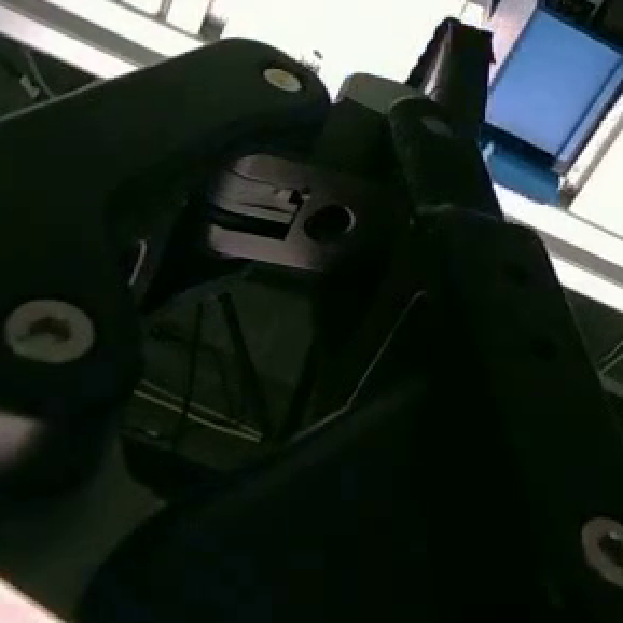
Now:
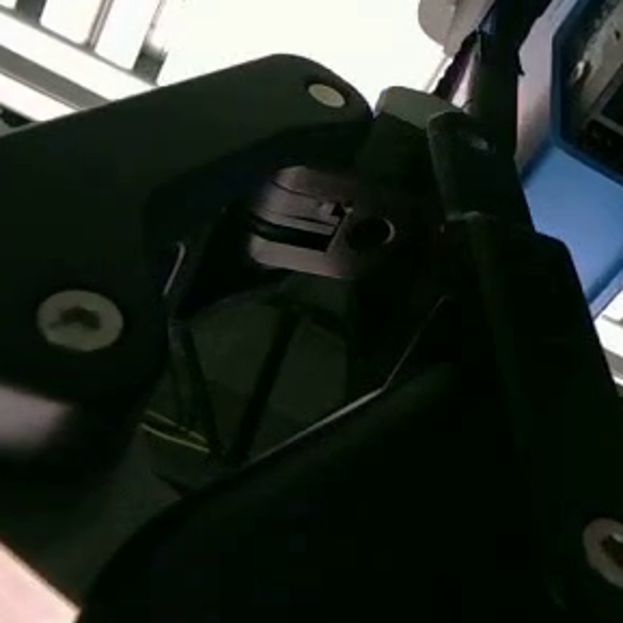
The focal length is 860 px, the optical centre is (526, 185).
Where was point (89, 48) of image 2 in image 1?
[161, 18]
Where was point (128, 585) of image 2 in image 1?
on the gripper
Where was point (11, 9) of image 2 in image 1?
out of view
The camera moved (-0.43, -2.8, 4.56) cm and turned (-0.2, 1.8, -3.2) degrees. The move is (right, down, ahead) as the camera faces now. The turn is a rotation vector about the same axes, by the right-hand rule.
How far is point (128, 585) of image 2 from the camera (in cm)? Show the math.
Match in image 1: it moves with the camera, so can't triangulate
Depth by eye ≈ 5.5 cm
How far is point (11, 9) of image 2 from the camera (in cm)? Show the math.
Match in image 1: out of view, so can't triangulate
Depth by eye ≈ 27.5 cm
